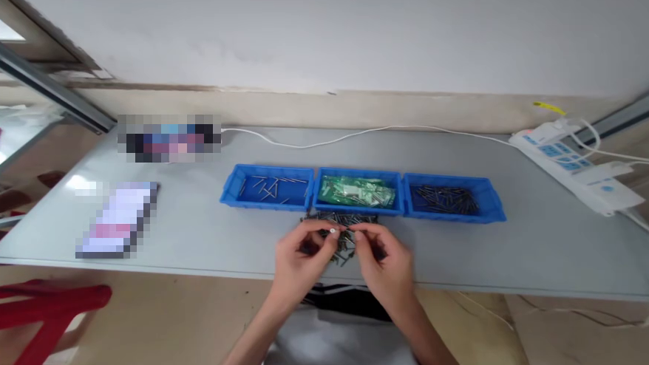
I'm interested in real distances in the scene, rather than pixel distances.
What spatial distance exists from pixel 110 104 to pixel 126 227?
34.7 cm

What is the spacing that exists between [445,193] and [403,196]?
105 millimetres

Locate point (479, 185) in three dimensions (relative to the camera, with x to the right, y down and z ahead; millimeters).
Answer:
(274, 4, 418)

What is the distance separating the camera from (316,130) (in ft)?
1.790

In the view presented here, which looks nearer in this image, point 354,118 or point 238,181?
point 238,181

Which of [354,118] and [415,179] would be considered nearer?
[415,179]

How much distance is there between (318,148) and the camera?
53.2cm

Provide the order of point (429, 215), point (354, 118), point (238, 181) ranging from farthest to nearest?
point (354, 118) → point (238, 181) → point (429, 215)

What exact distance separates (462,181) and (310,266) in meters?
0.324

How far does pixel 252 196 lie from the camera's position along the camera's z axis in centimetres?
43.5

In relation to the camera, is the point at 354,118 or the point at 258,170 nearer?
the point at 258,170

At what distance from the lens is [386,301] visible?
32.2 cm

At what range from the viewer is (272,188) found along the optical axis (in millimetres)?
442

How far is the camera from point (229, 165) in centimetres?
48.5

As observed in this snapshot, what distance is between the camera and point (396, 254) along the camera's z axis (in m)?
0.320

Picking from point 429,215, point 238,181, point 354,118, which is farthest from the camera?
point 354,118

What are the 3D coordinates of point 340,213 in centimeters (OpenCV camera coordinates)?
(2.8, 6.9, 42.1)

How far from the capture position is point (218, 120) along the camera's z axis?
467 millimetres

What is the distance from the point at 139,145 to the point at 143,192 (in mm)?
121

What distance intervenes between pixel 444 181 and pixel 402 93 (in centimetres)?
23.4

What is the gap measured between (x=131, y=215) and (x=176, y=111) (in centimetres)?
28.6

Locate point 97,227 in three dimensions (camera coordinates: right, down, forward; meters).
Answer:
(-0.382, 0.098, 0.404)

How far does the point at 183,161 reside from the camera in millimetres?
463
